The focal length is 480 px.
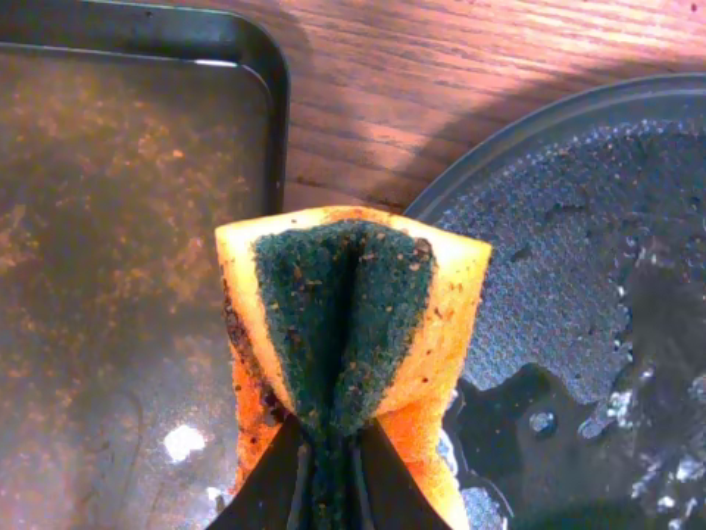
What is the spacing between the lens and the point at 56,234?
197 millimetres

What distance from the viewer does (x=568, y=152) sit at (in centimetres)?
22.5

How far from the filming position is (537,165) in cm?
22.3

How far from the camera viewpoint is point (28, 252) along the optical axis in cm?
19.6

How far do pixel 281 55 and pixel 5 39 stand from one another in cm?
12.0

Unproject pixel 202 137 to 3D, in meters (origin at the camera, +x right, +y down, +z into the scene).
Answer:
(-0.065, -0.055, 0.204)

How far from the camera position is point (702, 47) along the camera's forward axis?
0.238 m

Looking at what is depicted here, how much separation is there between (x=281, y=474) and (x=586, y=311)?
207 mm

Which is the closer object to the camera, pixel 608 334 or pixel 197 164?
pixel 197 164

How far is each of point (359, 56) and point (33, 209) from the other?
15.7cm

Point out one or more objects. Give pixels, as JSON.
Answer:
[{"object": "folded orange-and-green sponge", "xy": [349, 331]}]

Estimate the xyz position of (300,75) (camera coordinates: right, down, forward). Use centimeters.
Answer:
(-2.3, -8.4, 21.1)

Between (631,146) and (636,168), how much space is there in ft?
0.035

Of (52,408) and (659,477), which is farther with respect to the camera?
(659,477)

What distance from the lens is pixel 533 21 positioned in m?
0.225

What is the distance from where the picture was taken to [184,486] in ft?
0.693

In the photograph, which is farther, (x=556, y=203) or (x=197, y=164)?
(x=556, y=203)

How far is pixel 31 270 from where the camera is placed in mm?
197
